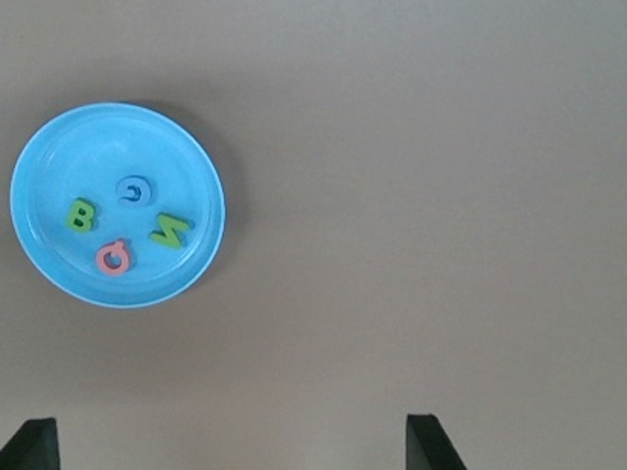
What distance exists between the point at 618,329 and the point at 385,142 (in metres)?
0.323

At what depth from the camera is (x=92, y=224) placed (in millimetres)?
551

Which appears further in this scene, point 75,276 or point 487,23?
point 75,276

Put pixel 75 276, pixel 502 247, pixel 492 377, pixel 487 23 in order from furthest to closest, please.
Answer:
pixel 492 377
pixel 502 247
pixel 75 276
pixel 487 23

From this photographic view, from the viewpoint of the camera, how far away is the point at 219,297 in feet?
1.955

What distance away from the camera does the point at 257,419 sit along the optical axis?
647 mm

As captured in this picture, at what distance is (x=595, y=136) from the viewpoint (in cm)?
56.8

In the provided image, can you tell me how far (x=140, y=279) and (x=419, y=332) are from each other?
0.290 metres

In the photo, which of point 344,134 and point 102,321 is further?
point 102,321

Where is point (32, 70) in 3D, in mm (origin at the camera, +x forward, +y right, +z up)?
(509, -254, 149)

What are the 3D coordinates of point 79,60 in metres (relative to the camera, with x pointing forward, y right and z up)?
(0.509, -0.210, 0.157)

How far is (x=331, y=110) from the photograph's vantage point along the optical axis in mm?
541

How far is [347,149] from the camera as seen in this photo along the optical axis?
0.555 metres

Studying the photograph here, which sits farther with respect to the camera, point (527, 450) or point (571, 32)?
point (527, 450)

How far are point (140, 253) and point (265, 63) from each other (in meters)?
0.219

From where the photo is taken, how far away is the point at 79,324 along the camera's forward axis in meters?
0.595

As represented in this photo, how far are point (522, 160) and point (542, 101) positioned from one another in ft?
0.187

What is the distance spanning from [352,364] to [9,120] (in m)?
0.417

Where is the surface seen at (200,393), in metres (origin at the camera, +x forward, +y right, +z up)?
(0.632, -0.122, -0.170)

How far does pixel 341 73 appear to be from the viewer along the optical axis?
531mm

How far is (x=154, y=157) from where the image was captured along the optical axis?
539 mm

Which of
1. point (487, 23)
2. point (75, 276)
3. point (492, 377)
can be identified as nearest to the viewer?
point (487, 23)

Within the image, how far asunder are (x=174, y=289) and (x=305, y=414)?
0.681 feet
